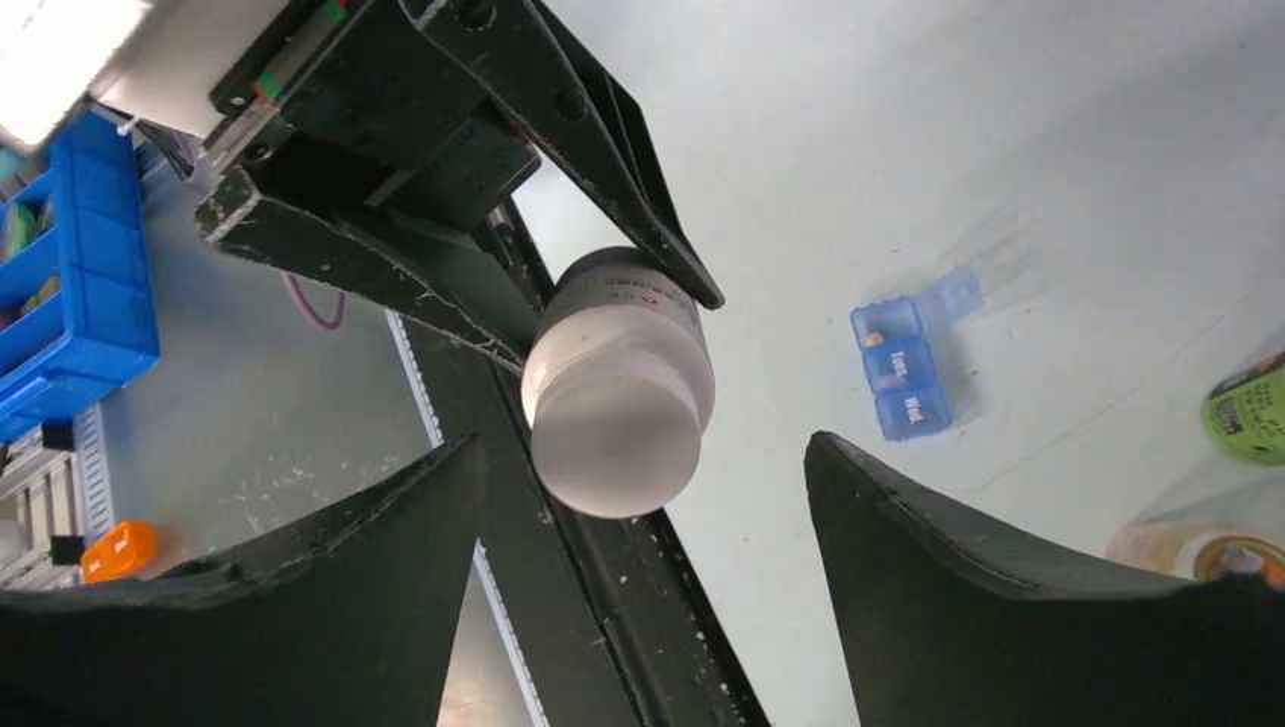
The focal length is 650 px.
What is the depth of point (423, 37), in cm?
15.1
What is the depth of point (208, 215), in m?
0.149
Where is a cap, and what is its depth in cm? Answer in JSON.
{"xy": [617, 417], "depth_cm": 14.3}
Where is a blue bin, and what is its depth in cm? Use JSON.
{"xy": [82, 344], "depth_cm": 57.6}
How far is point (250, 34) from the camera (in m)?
0.138
